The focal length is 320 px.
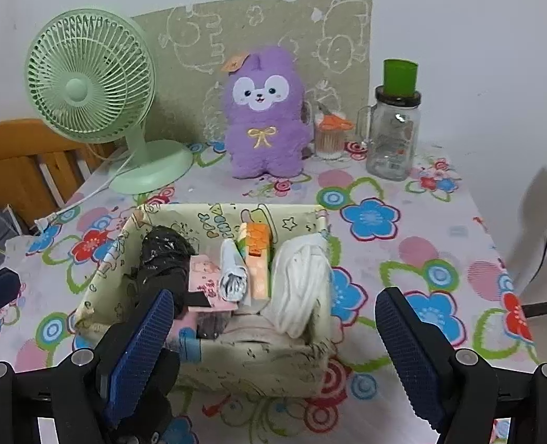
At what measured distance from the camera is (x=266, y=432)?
232mm

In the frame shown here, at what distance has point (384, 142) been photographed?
1.504 feet

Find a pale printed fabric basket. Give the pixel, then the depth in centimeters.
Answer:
[256,367], 20.3 centimeters

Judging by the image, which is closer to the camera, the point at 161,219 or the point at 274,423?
the point at 274,423

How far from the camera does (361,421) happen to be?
0.230 meters

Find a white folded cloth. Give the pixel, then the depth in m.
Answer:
(302, 288), 0.223 m

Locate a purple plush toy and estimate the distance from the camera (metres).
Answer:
(263, 119), 0.481 metres

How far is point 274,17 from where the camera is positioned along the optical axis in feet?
1.554

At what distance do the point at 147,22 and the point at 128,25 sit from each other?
0.205m

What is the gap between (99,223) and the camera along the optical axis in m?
0.465

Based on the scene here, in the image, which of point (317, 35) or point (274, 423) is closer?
point (274, 423)

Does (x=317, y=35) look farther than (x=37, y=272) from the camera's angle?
Yes

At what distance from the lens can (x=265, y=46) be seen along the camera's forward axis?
1.677 ft

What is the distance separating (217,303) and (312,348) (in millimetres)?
92

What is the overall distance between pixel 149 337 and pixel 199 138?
606mm

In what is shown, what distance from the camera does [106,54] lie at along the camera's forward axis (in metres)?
0.337

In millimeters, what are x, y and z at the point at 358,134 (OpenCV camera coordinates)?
(163, -167, 585)

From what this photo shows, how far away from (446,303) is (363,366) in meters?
0.121

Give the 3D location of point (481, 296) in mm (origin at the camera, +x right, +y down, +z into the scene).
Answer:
(241, 89, 311)

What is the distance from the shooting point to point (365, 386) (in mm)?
255
